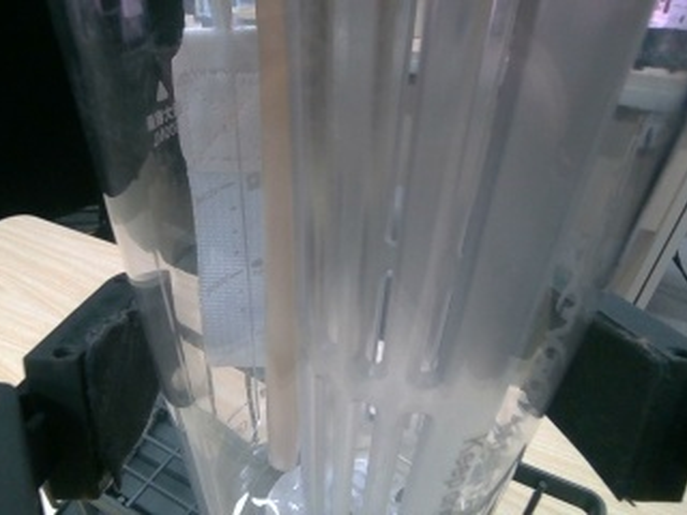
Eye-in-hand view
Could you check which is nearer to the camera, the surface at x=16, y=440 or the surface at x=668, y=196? The surface at x=16, y=440
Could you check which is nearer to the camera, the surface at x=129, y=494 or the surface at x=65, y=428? The surface at x=65, y=428
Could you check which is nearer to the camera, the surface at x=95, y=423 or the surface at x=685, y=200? The surface at x=95, y=423
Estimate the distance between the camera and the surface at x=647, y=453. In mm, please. 71 millimetres
